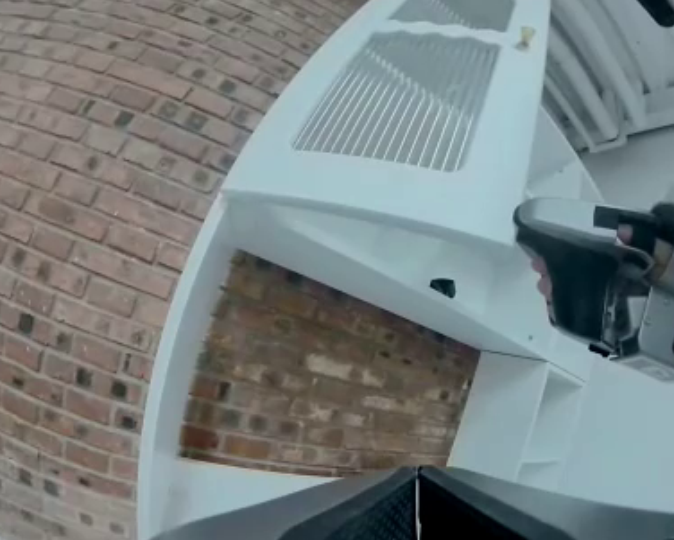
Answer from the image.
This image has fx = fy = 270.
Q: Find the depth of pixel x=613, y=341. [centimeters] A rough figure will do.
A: Approximately 14 cm.
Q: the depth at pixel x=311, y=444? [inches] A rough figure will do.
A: Approximately 23 in.
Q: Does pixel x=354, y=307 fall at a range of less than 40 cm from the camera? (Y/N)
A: N.
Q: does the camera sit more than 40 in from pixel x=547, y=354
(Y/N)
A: N.
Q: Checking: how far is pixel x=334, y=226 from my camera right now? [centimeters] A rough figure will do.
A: Approximately 61 cm.
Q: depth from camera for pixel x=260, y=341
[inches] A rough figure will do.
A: Approximately 24 in.
